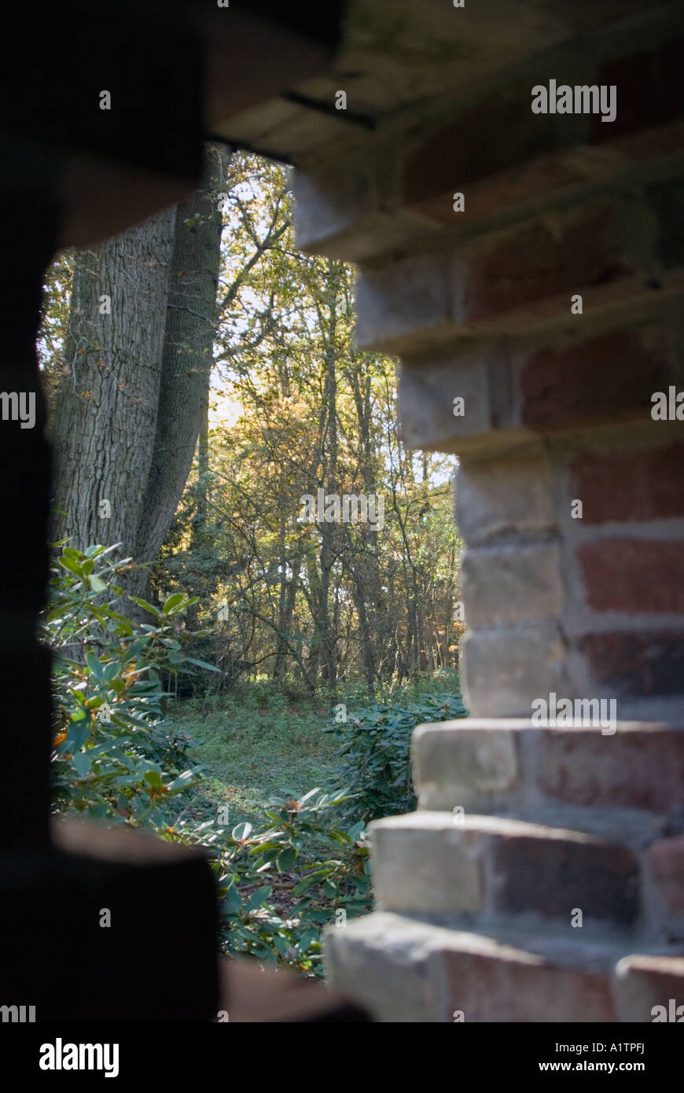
Q1. For this image, determine the depth of the red brick at <519, 987>. (in centimeters) Leave out the unit.
A1. 93.8

